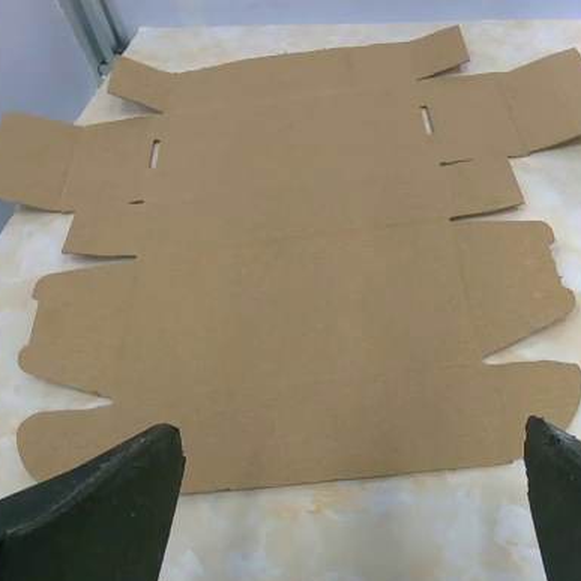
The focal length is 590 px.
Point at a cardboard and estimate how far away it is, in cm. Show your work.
Position in the image: (305, 314)
Opposite edges: (36, 287), (551, 240)
Size in pixels = sqrt((551 - 36)**2 + (287 - 240)**2) = 517 px
Physical size ~ 27.8 cm
Depth = focal length * physical size / size in pixels = 590 * 27.8 / 517 = 31.7 cm
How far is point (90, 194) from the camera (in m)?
0.364
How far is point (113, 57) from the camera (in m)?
0.494
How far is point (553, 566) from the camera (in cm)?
12.6
